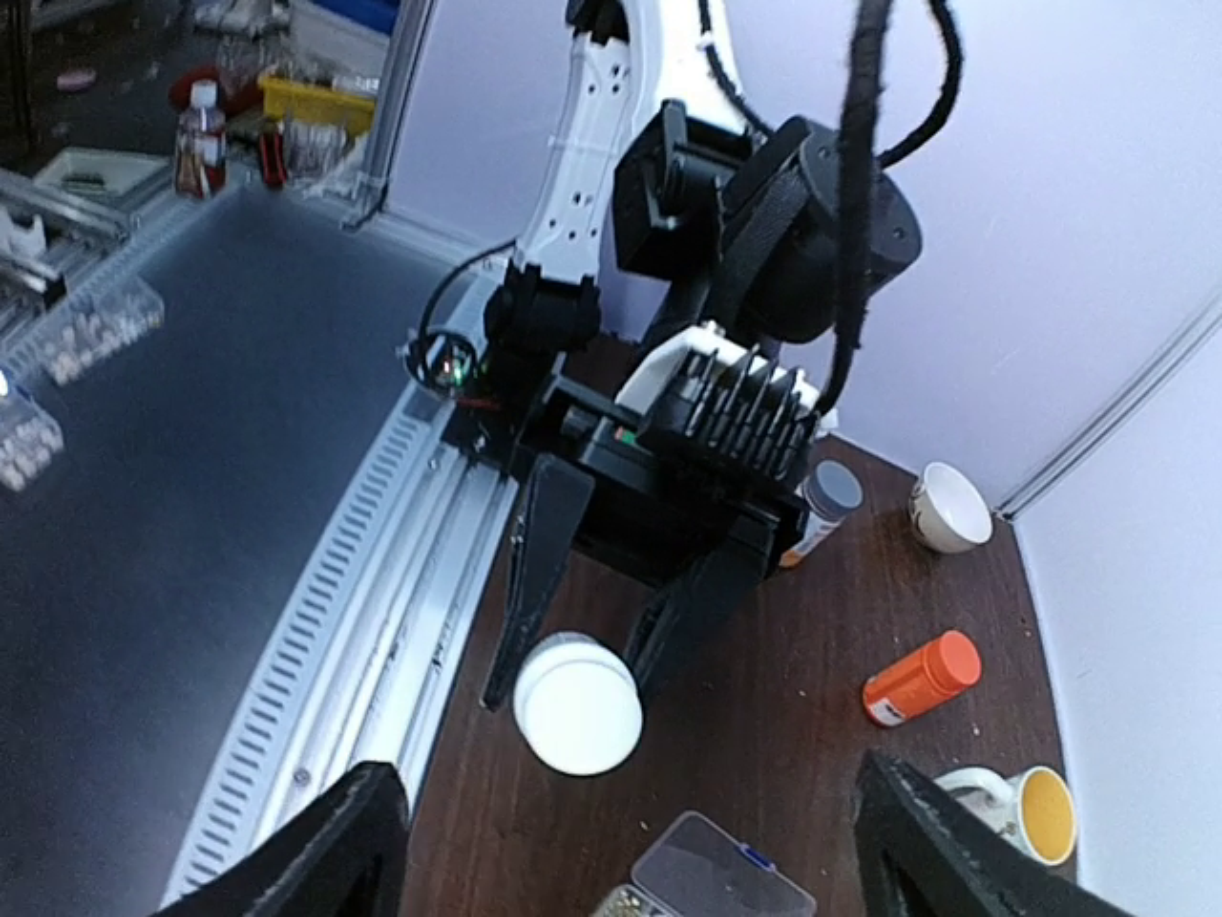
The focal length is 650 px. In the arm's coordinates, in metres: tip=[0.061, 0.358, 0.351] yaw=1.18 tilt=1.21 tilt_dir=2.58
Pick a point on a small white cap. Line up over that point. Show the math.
Small white cap: at (579, 715)
Spot straight below the gripper: (407, 897)
Offset right in the picture ≈ 0.006 m
Offset up in the picture ≈ 0.032 m
Picture right, in the arm's axes = (cos(yaw), sin(yaw)) = (cos(1.18), sin(1.18)) = (0.381, 0.925)
Picture up, in the arm's axes = (-sin(yaw), cos(yaw)) = (-0.925, 0.381)
Move = offset right × picture right + offset up × picture up = 0.006 × (0.381, 0.925) + 0.032 × (-0.925, 0.381) = (-0.027, 0.018) m
Target = tip + move = (0.061, 0.358) + (-0.027, 0.018) = (0.034, 0.376) m
Distance to move = √((-0.027)² + 0.018²) = 0.032 m
Already lined up (within 0.02 m)? 0.032 ≥ 0.02, so no
